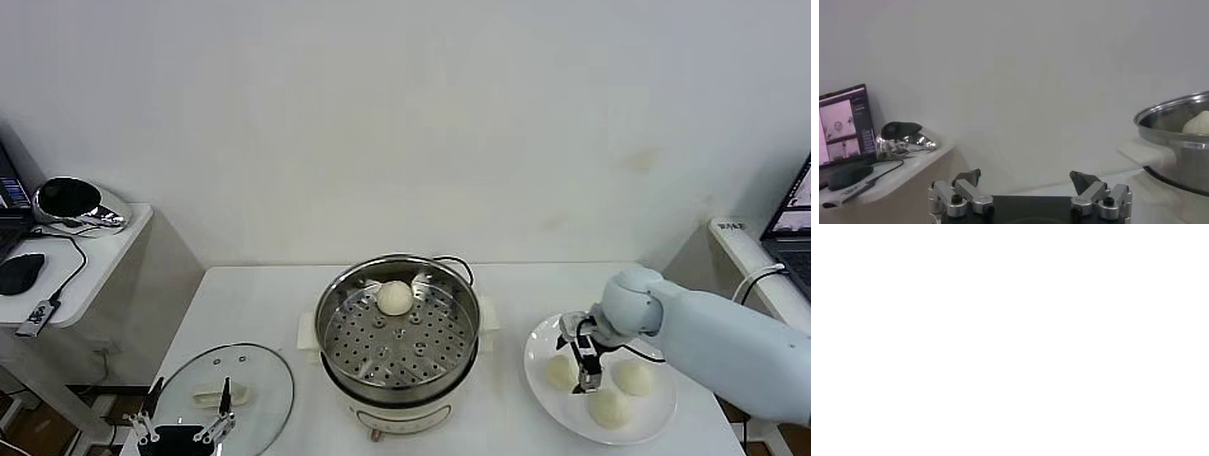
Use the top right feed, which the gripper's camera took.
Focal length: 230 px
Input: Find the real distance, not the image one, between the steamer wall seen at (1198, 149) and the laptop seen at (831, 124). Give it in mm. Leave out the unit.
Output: 918
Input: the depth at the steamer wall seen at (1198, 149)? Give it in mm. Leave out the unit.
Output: 252
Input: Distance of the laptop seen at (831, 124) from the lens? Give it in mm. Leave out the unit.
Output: 728
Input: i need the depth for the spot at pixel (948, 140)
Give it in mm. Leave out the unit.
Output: 709
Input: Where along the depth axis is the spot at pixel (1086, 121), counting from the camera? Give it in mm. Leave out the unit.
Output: 654
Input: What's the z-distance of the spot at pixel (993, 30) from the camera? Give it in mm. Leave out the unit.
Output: 649
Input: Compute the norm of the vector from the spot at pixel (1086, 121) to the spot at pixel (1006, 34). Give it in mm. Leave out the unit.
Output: 331
